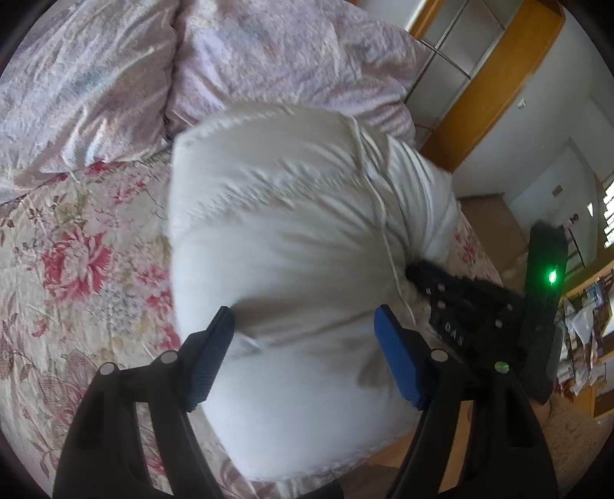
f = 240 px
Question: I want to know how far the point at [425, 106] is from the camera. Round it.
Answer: 106 cm

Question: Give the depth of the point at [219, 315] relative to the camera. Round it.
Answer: 10 cm

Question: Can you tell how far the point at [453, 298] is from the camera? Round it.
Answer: 16 cm

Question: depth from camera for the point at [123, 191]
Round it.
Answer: 24 cm

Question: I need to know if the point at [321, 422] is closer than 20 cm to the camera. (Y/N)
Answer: Y

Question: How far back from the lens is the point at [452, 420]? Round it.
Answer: 4 cm

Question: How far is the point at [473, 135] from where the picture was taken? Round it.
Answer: 105 cm

